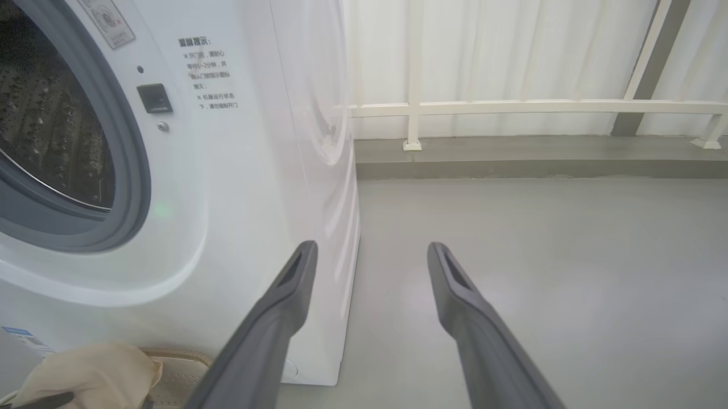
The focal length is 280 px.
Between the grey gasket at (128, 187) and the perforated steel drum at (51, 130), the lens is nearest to the grey gasket.
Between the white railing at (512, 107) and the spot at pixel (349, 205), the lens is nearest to the spot at pixel (349, 205).
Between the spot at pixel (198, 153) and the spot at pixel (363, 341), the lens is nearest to the spot at pixel (198, 153).
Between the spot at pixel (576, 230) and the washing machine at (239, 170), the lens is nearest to the washing machine at (239, 170).
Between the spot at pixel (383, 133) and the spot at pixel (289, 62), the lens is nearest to the spot at pixel (289, 62).
